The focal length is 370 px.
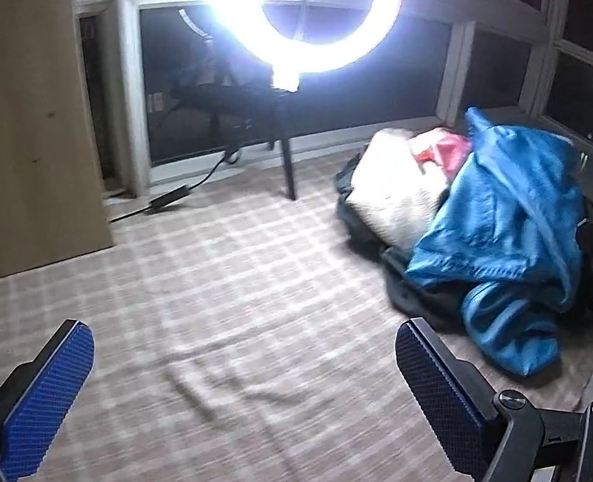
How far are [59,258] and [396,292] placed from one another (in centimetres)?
45.9

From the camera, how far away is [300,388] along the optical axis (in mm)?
366

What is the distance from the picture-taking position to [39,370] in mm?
71

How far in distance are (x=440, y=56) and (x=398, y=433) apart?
967 millimetres

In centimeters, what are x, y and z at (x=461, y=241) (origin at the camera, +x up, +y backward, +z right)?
(-0.4, -44.0, 20.9)

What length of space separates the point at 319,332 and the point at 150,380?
7.73 inches

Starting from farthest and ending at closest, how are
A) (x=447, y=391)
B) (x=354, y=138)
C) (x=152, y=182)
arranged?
(x=354, y=138) > (x=152, y=182) > (x=447, y=391)

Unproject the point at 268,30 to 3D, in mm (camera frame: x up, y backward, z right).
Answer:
(291, -460, -32)

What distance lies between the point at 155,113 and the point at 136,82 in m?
0.09

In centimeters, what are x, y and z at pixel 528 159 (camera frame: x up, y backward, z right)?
(11.4, -48.8, 36.3)

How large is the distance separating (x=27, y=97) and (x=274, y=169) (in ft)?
1.50

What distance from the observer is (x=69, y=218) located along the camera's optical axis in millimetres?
432

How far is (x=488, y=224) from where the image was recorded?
1.454 ft

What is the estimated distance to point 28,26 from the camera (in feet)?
0.97

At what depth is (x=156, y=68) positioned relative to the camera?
1.690 feet

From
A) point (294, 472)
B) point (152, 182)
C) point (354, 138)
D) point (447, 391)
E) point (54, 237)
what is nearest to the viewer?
point (447, 391)

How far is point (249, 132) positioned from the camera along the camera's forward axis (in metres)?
0.68

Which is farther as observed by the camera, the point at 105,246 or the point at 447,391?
the point at 105,246

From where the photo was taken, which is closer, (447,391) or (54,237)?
(447,391)

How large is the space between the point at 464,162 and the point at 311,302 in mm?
306

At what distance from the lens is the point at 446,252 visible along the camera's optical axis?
438 millimetres

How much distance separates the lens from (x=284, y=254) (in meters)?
0.52
